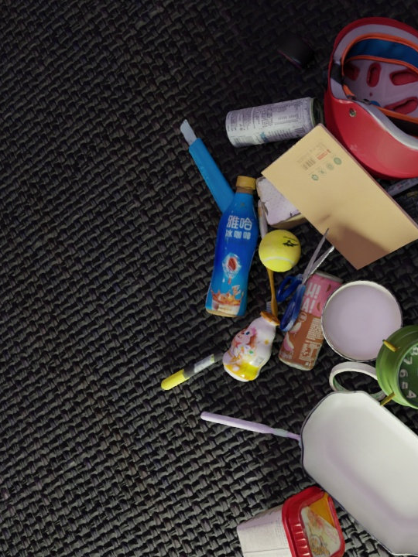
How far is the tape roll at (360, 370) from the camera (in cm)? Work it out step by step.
Edges: (328, 382), (385, 394)
Actual span parallel to the image plane ≈ 8.5 cm
Span in the image = √((385 - 328)² + (394 - 382)²) = 58 px
Focal length ≈ 710 px
Distance from the camera = focal length · actual span / span in the image = 710 · 8.5 / 58 = 104.1 cm
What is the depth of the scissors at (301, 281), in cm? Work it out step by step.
Edges: (327, 233), (280, 322)
Actual span parallel to the image plane ≈ 15.0 cm
Span in the image = √((327 - 280)² + (322 - 233)²) = 101 px
Distance from the camera = focal length · actual span / span in the image = 710 · 15.0 / 101 = 105.4 cm
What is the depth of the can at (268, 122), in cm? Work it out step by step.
Edges: (225, 131), (322, 114)
Actual span parallel to the image plane ≈ 15.3 cm
Span in the image = √((322 - 225)² + (131 - 114)²) = 98 px
Distance from the camera = focal length · actual span / span in the image = 710 · 15.3 / 98 = 110.8 cm
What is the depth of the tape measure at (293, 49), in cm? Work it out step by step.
Edges: (282, 38), (310, 62)
Actual span parallel to the image plane ≈ 5.7 cm
Span in the image = √((310 - 282)² + (62 - 38)²) = 37 px
Distance from the camera = focal length · actual span / span in the image = 710 · 5.7 / 37 = 109.4 cm
